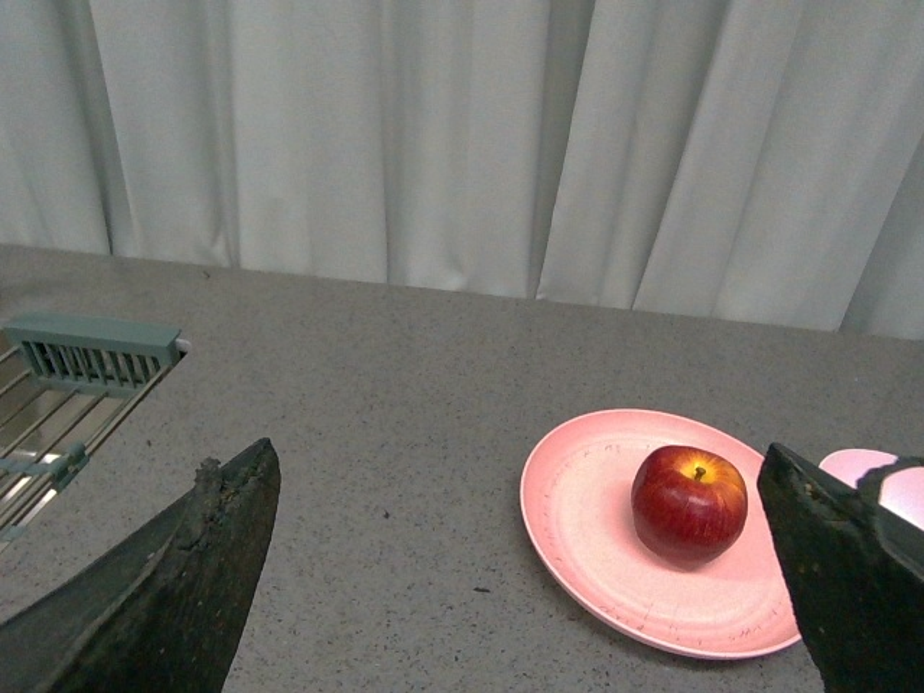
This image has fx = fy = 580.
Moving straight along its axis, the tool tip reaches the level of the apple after 21.1cm.
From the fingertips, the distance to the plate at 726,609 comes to 37.1cm.
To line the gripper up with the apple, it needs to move 14.3cm to the right.
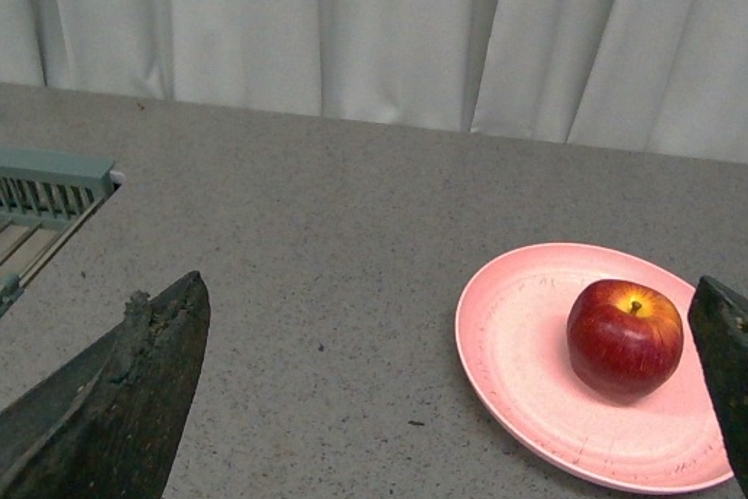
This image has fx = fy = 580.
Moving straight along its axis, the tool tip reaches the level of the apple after 20.5cm.
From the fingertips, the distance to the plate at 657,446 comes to 37.0cm.
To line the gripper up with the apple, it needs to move 14.6cm to the right.
